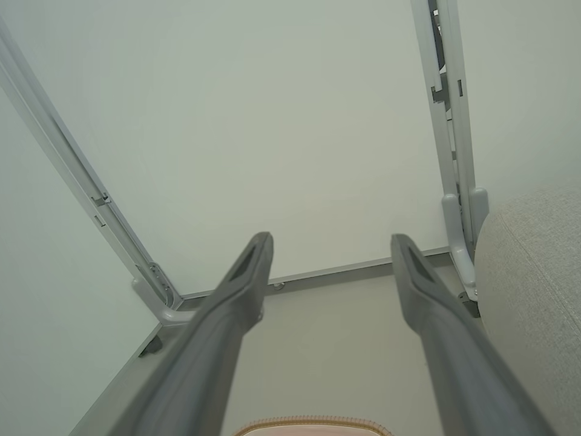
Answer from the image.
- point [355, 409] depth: 585 millimetres.
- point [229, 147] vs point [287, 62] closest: Point [287, 62].
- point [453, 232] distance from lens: 744 millimetres.
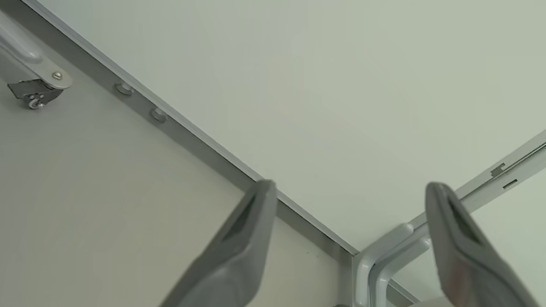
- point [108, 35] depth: 770 millimetres.
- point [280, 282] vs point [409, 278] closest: Point [280, 282].
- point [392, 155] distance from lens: 787 millimetres.
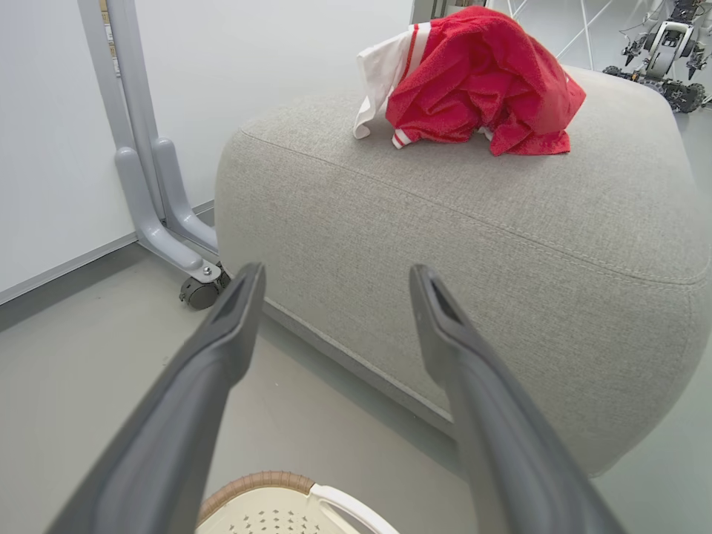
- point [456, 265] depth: 321 millimetres.
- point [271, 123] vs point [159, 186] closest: Point [271, 123].
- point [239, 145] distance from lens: 437 millimetres.
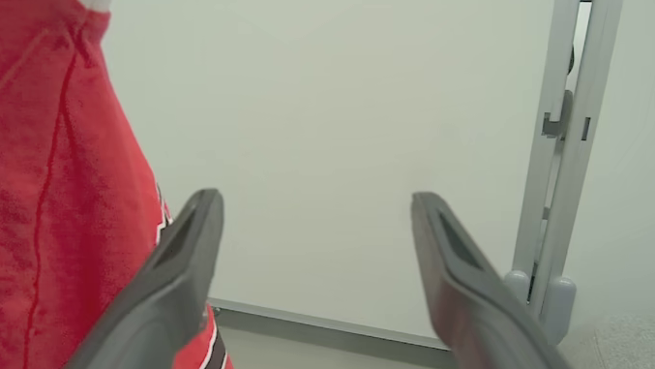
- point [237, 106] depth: 822 millimetres.
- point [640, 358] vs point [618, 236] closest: Point [640, 358].
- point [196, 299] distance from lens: 88 millimetres.
